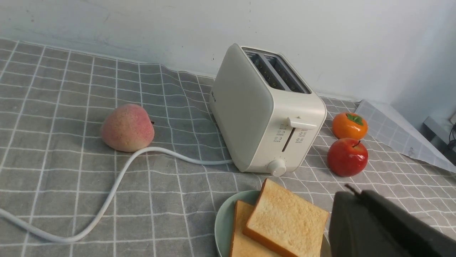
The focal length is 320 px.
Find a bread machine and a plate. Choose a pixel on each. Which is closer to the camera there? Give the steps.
Bread machine: pixel (256, 114), depth ≈ 50.1 cm
Plate: pixel (222, 225), depth ≈ 44.3 cm
Depths: 44.3 < 50.1
Answer: plate
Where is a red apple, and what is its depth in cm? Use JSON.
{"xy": [347, 156], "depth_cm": 61.6}
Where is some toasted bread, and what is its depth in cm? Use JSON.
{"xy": [285, 221], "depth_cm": 45.3}
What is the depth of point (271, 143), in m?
0.505
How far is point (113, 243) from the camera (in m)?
0.390
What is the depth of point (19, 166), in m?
0.420
